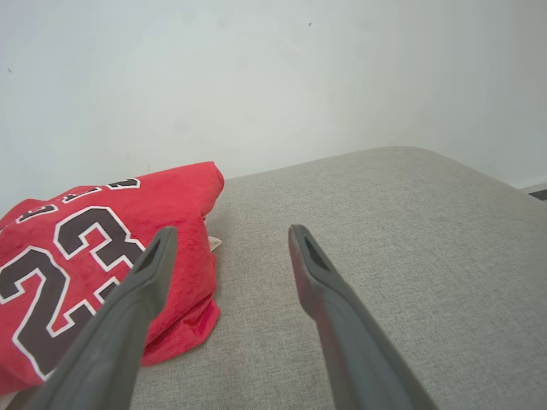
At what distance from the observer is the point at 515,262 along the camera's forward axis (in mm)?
234

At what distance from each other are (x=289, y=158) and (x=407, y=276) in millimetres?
463

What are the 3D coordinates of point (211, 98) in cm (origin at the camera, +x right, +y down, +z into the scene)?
(-12.7, -21.8, 57.6)

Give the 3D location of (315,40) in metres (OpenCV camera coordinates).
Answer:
(0.081, -0.318, 0.569)

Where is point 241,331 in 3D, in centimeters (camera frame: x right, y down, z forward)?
(-2.3, 9.3, 19.6)

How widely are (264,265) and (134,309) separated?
7.37 inches

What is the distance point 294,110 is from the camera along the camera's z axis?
615 millimetres

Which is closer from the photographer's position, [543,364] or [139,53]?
[543,364]

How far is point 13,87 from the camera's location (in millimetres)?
496

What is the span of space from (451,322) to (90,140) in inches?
26.16

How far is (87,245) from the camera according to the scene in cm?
18.0

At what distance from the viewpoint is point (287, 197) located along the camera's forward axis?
360 millimetres

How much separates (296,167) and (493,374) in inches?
14.02

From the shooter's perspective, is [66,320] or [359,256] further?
[359,256]

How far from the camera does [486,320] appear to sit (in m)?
0.191

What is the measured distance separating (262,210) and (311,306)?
10.12 inches

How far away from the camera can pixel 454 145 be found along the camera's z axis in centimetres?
71.3

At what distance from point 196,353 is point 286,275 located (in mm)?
96

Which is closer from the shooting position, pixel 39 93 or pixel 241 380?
pixel 241 380

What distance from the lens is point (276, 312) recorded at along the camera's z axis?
0.680 ft

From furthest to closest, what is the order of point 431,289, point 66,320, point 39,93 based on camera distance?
point 39,93 → point 431,289 → point 66,320

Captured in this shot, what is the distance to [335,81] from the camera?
607 mm

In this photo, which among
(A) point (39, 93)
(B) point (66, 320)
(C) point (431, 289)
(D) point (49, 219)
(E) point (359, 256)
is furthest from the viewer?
(A) point (39, 93)
